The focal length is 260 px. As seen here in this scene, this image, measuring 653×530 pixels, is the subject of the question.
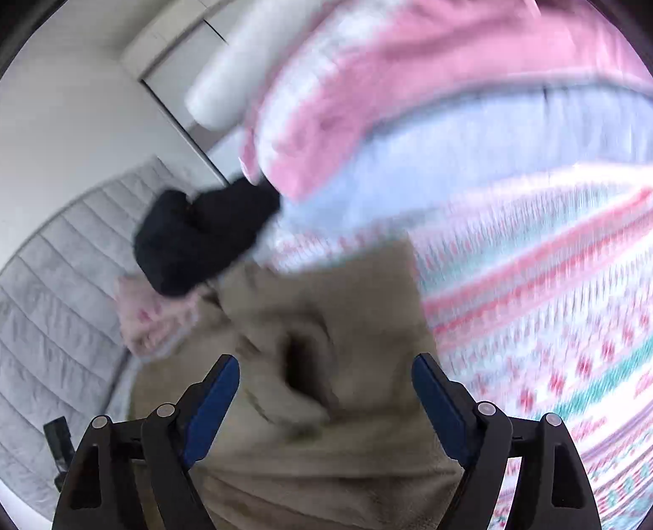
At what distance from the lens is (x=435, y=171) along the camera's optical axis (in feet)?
1.00

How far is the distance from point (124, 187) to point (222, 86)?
1.03m

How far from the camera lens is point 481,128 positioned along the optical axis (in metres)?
0.23

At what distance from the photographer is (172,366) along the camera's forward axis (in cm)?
41.9

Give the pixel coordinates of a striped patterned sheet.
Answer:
(557,328)

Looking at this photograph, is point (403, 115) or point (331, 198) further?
point (331, 198)

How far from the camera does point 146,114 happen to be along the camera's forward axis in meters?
1.28

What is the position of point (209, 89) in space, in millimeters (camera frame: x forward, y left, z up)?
(325, 190, 295)

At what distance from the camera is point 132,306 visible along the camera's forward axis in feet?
2.00

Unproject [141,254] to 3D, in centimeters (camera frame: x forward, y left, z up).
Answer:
(61.2, 53.6, 4.1)

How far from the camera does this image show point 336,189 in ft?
1.21

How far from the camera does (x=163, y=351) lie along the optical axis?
60.8cm

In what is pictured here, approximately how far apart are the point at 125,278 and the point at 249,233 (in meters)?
0.52

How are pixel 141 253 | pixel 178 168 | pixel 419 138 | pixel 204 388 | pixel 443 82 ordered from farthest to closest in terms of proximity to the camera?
pixel 178 168, pixel 141 253, pixel 419 138, pixel 443 82, pixel 204 388

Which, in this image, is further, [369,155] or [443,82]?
[369,155]

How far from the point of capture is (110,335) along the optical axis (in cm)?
59.6

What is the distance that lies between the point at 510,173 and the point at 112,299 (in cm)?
108.3

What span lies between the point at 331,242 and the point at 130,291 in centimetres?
69.8
